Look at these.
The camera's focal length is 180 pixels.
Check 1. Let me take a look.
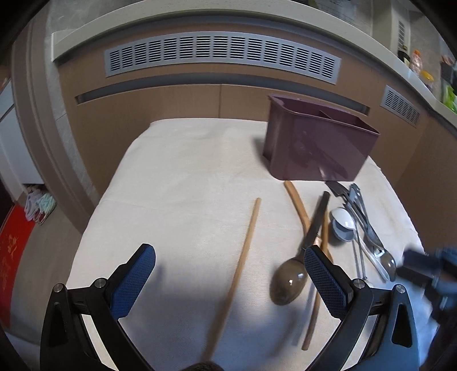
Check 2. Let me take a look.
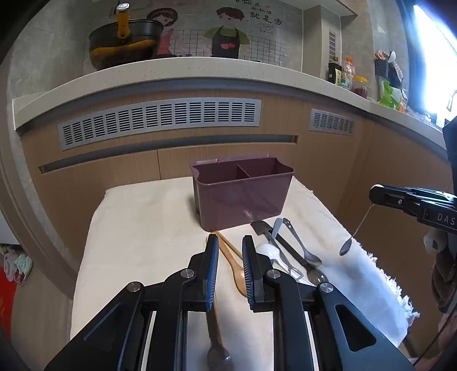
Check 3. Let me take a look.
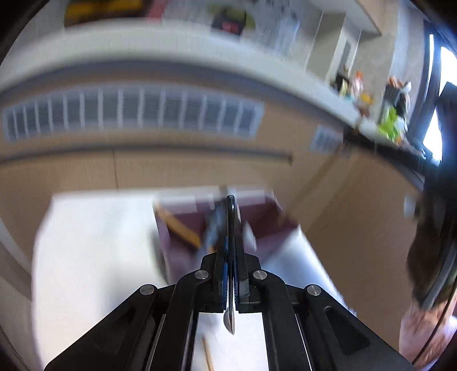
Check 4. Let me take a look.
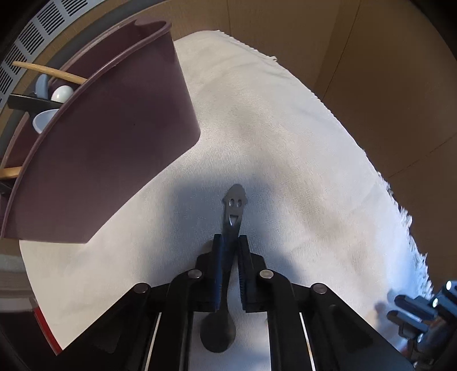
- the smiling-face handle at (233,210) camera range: 14 cm
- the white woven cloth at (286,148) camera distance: 14 cm
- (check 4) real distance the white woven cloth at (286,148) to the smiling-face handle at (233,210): 7 cm
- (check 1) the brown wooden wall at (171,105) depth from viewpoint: 38 cm
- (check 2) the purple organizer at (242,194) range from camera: 30 cm
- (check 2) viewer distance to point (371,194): 14 cm
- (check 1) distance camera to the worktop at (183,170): 25 cm
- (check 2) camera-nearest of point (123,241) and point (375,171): Point (123,241)
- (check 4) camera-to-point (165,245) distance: 14 cm
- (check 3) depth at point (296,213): 68 cm
